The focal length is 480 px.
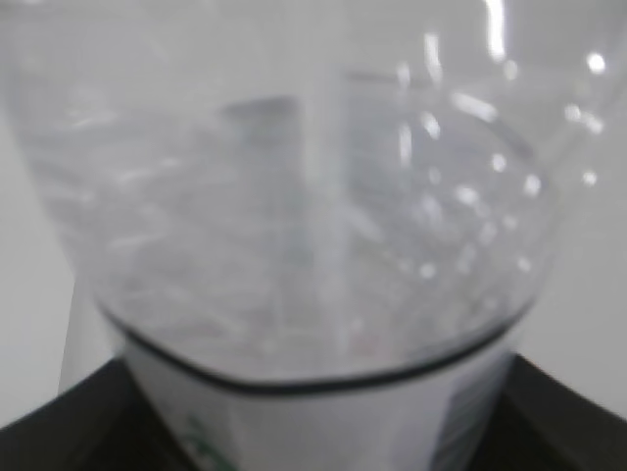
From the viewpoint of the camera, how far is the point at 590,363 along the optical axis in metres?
0.317

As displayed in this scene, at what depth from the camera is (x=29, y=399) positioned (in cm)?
34.7

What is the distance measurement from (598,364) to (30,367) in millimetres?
393

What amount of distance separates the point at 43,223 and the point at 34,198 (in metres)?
0.022

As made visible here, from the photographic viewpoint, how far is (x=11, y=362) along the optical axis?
1.083 feet

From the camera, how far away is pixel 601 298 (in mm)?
325

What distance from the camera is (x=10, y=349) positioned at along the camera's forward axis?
0.330 metres

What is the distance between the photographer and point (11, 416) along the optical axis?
325mm

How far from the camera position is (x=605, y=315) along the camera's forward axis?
0.321m

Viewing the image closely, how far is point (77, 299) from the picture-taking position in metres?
0.429

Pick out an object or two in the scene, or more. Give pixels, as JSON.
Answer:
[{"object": "bottle", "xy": [295, 217]}]

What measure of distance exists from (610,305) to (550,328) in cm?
4.3

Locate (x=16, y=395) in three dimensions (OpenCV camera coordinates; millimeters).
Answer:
(-206, 122, 332)

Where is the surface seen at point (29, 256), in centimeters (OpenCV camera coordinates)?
(-21.3, 2.9, 36.2)

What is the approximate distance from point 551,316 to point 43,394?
37.1 cm
